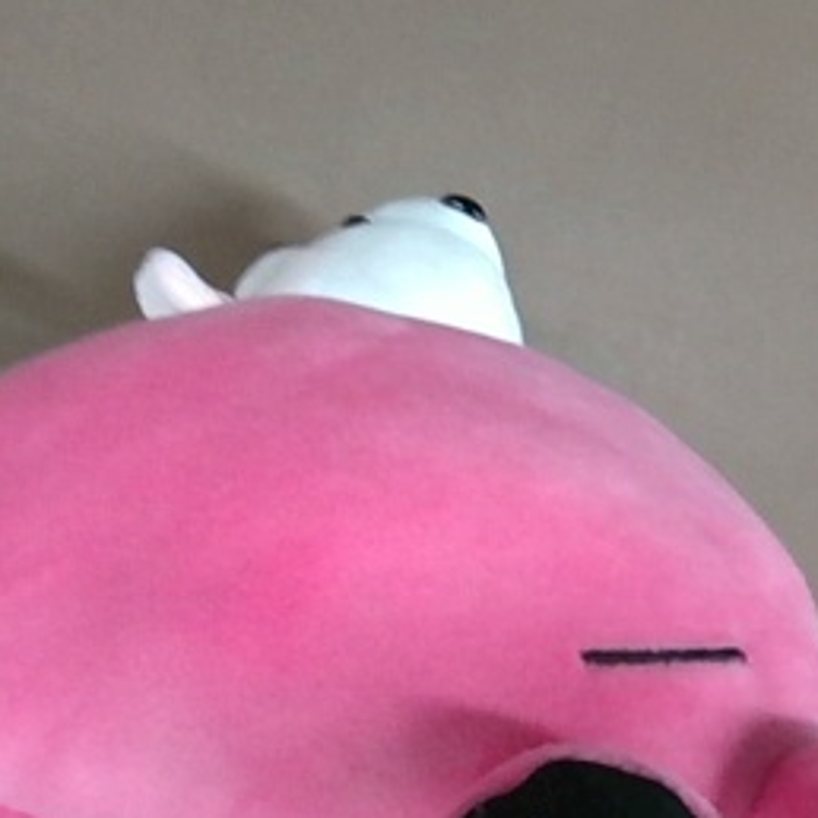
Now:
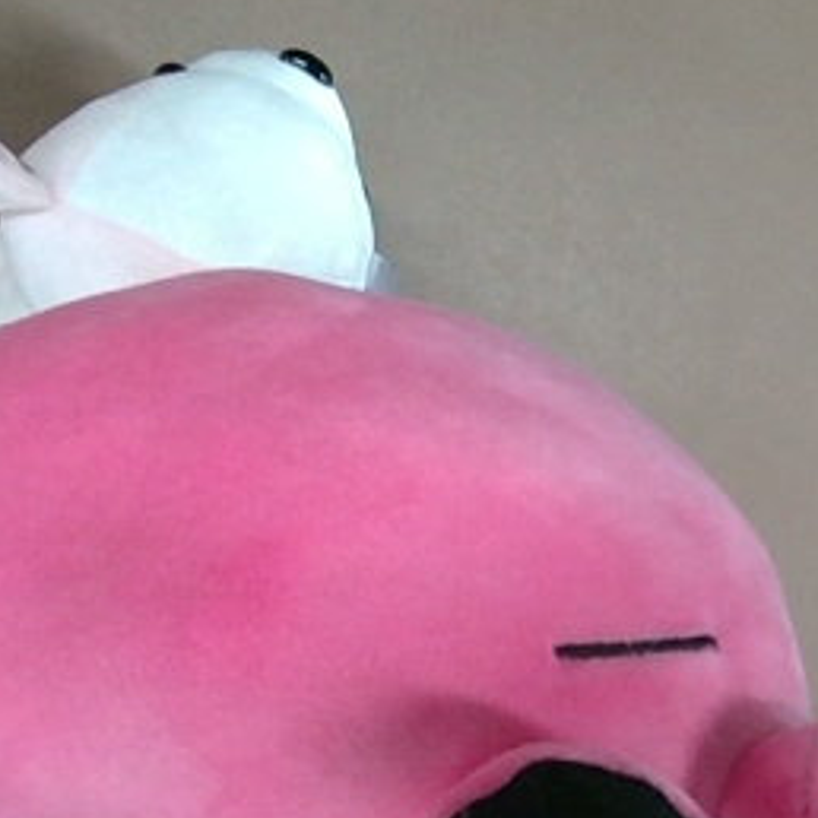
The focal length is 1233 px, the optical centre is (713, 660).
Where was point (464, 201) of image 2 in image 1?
[584, 297]
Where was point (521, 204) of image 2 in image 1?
[634, 295]
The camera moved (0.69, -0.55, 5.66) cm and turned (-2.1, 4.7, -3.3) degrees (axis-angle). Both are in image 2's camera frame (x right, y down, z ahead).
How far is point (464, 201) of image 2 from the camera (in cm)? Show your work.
Match in image 1: (584, 297)
Lens distortion: small
Without the rotation = (584, 297) rotated by (2.1, -4.7, 3.3) degrees = (502, 233)
Disparity in x = 502 − 464 = 38 px
Pixels from centre = 502 − 713 = -211 px
Depth = (focal length × move right − pixels from centre × move ahead) ÷ disparity = (1233 × 0.69 − (-211) × 5.66) ÷ 38 = (850.77 − (-1194.26)) ÷ 38 = 2045.03 ÷ 38 = 53.8 cm
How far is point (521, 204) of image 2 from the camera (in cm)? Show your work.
Match in image 1: (634, 295)
Lens distortion: small
Without the rotation = (634, 295) rotated by (2.1, -4.7, 3.3) degrees = (553, 235)
Disparity in x = 553 − 521 = 32 px
Pixels from centre = 553 − 713 = -160 px
Depth = (focal length × move right − pixels from centre × move ahead) ÷ disparity = (1233 × 0.69 − (-160) × 5.66) ÷ 32 = (850.77 − (-905.6)) ÷ 32 = 1756.37 ÷ 32 = 54.9 cm
